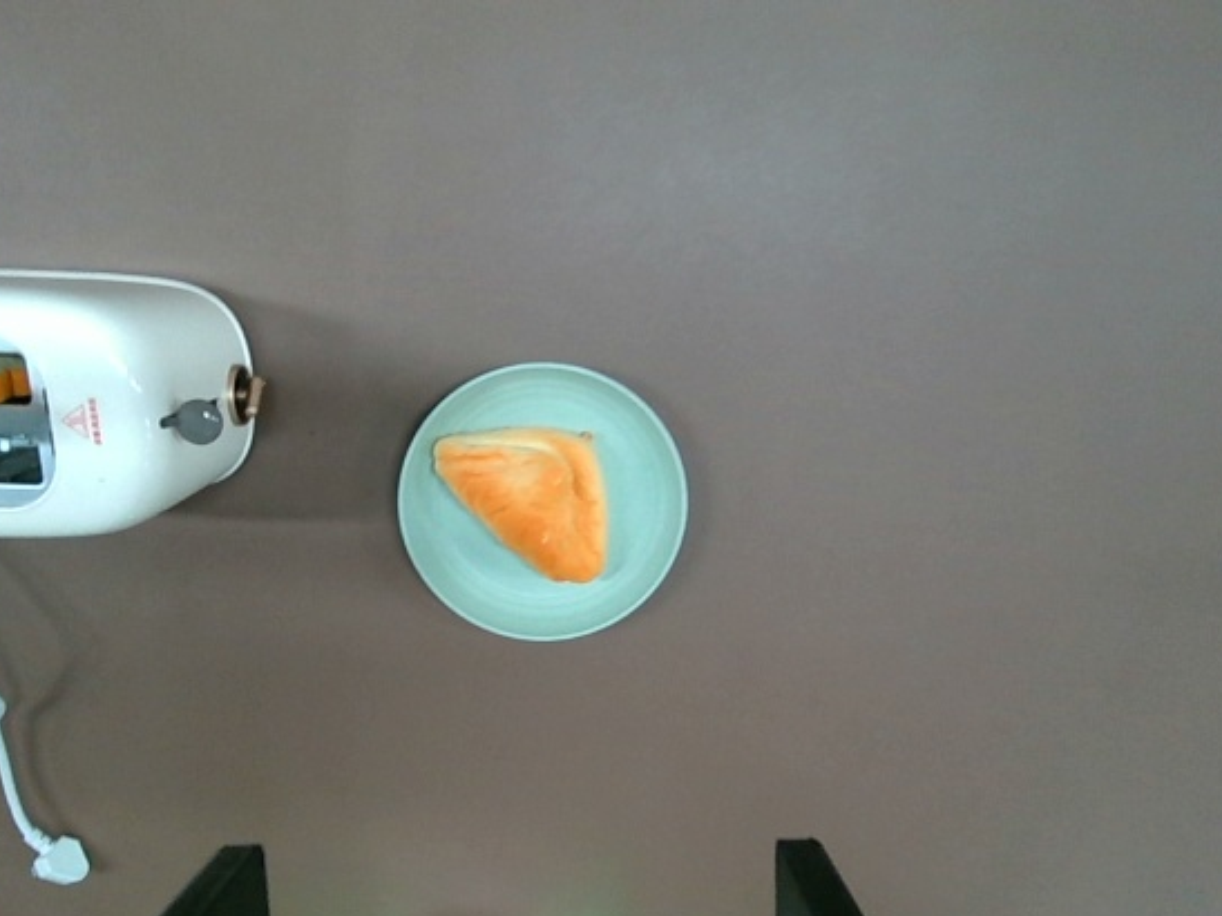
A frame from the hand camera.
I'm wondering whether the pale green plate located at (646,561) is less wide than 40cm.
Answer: yes
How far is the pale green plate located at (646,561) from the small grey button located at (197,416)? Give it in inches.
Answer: about 12.1in
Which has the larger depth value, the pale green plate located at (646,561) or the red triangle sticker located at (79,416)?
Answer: the pale green plate
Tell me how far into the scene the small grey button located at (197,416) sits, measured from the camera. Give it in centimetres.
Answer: about 45.1cm
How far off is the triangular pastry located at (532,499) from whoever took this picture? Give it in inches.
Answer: about 22.3in
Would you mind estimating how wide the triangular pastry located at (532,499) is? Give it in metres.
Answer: about 0.094m
